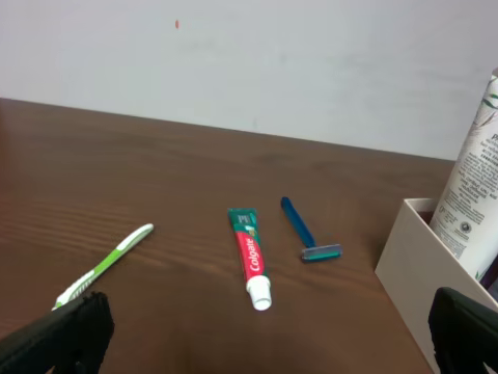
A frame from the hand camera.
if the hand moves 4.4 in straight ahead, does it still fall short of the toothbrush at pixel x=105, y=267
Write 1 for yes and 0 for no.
1
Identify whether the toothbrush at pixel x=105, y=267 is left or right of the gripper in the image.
Left, judging by the image.
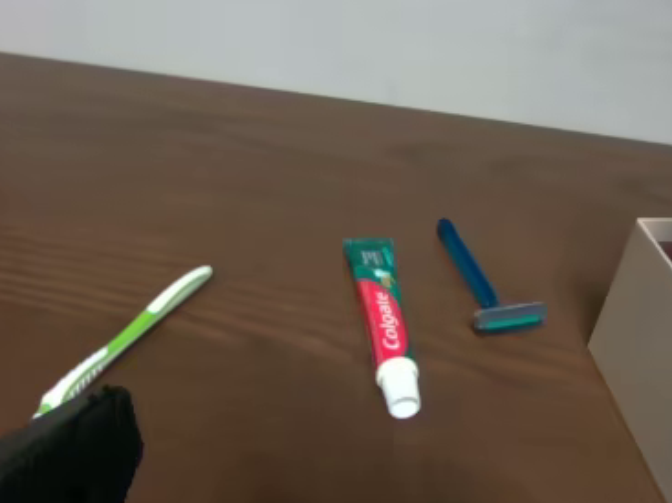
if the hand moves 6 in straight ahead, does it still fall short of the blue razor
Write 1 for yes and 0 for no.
1
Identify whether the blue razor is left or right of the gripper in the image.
Right, judging by the image.
